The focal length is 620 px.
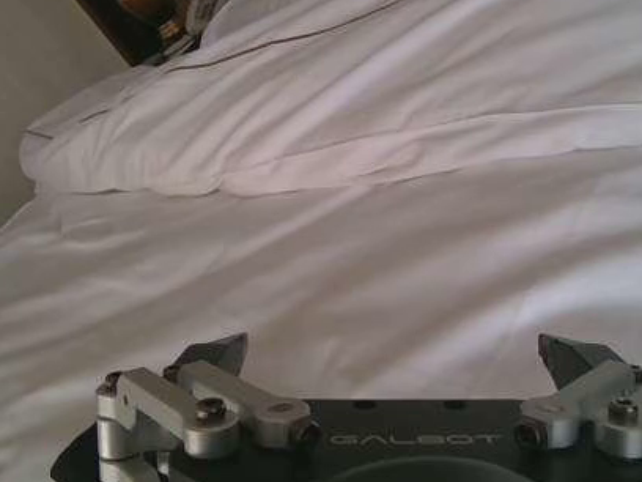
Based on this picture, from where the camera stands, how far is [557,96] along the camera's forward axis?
43.9 centimetres

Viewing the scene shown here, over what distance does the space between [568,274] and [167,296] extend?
0.452 m

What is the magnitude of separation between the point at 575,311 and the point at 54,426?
0.500 m

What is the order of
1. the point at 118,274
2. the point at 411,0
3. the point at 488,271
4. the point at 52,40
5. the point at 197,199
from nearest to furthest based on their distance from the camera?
1. the point at 488,271
2. the point at 411,0
3. the point at 118,274
4. the point at 197,199
5. the point at 52,40

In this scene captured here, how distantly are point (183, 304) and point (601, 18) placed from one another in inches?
18.43

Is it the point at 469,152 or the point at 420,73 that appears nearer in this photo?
the point at 469,152

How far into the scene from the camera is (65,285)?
2.753ft

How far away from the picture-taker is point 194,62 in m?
0.872

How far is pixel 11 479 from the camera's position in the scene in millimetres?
598

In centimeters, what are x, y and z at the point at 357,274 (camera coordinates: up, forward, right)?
(-2.7, 50.0, 3.1)

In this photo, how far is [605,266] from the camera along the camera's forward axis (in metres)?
0.356

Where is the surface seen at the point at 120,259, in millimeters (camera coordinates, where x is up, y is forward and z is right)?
(-23, 821, -258)

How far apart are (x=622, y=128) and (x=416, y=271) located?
0.175m

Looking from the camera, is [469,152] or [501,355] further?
[469,152]

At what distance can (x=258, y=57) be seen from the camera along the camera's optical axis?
30.58 inches

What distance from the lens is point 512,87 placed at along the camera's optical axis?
47.0cm

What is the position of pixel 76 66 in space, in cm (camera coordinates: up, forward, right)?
(95.5, 341.7, -133.4)

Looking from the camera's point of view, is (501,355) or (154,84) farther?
(154,84)

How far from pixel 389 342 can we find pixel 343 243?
143mm

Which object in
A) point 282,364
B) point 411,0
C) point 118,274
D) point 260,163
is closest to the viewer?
point 282,364

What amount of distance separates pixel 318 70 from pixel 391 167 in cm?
16.6

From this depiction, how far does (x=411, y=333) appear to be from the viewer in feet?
1.365

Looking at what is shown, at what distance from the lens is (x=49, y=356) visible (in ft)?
2.397
